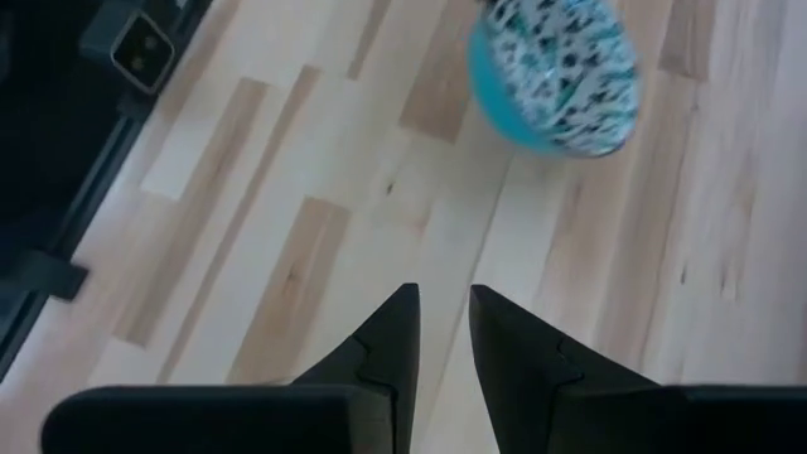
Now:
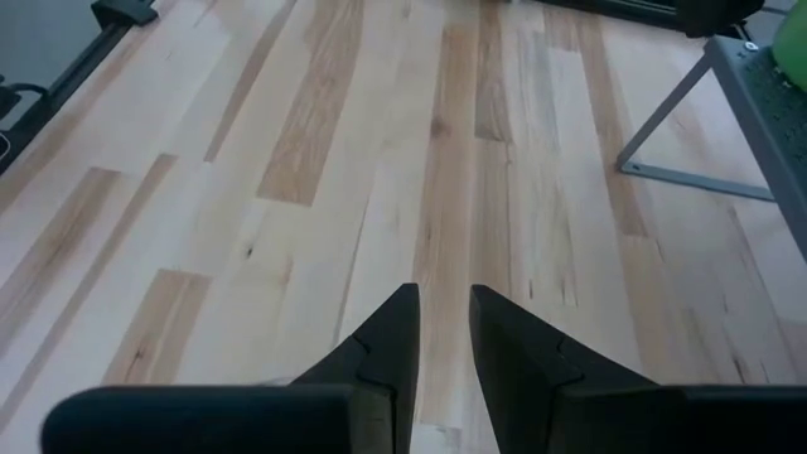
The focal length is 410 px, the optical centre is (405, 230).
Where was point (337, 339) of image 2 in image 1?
[468, 293]
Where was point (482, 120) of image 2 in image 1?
[672, 45]
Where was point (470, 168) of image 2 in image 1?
[643, 112]
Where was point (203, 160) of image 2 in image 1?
[347, 77]
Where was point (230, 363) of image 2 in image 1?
[368, 299]
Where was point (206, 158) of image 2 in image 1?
[349, 74]
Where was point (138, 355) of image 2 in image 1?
[290, 276]
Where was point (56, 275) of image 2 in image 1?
[221, 190]
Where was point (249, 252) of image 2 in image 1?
[389, 188]
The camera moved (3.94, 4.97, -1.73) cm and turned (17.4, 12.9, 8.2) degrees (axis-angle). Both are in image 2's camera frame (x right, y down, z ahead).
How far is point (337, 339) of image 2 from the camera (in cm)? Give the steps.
Match in image 1: (468, 293)
Lens distortion: small
With the camera's turn undone = (468, 293) rotated by (-17.4, -12.9, -8.2) degrees = (395, 425)
Shift in y = 425 − 339 = 86 px
Pixels from centre = 425 − 230 = 195 px
Depth = (focal length × move down − pixels from centre × move ahead) / shift = (410 × 4.97 − 195 × (-1.73)) / 86 = (2037.7 − (-337.35)) / 86 = 2375.05 / 86 = 27.6 cm
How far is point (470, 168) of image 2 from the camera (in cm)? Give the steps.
Match in image 1: (643, 112)
Lens distortion: small
With the camera's turn undone = (643, 112) rotated by (-17.4, -12.9, -8.2) degrees = (517, 222)
Shift in y = 222 − 168 = 54 px
Pixels from centre = 222 − 230 = -8 px
Depth = (focal length × move down − pixels from centre × move ahead) / shift = (410 × 4.97 − (-8) × (-1.73)) / 54 = (2037.7 − 13.84) / 54 = 2023.86 / 54 = 37.5 cm
